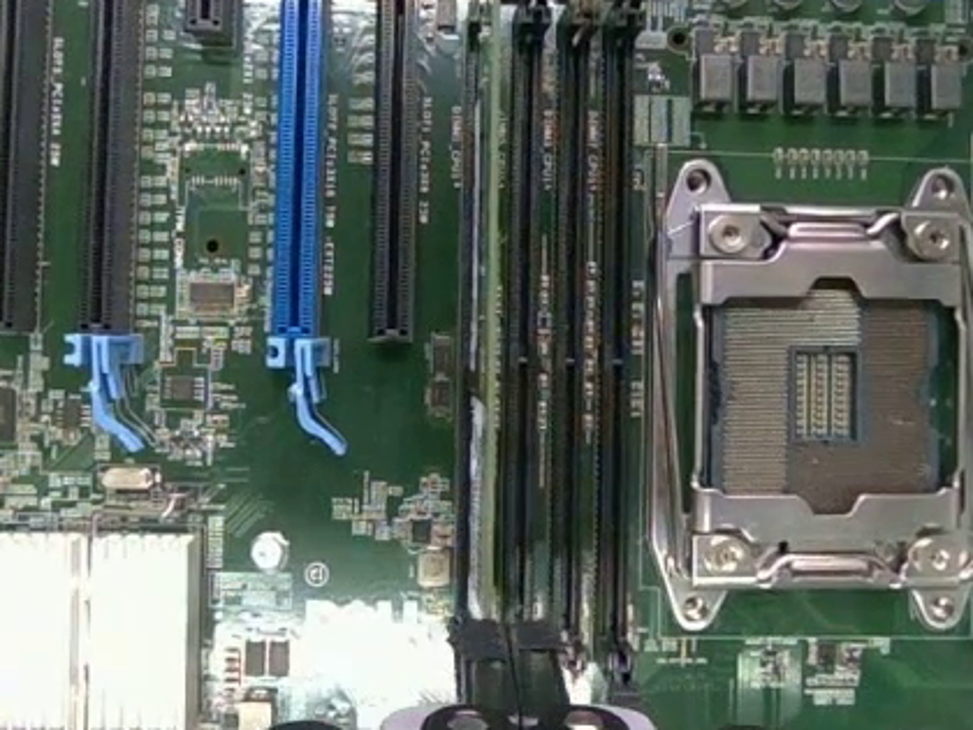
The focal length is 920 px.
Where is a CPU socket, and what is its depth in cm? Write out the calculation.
Pixel: (830, 450)
Opposite edges: (832, 209), (832, 587)
Apparent size = 587 - 209 = 378 px
Real size: about 8.3 cm
Depth = focal length * real size / apparent size = 920 * 8.3 / 378 = 20.2 cm
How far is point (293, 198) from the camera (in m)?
0.20
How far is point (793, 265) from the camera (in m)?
0.20
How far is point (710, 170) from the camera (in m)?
0.20
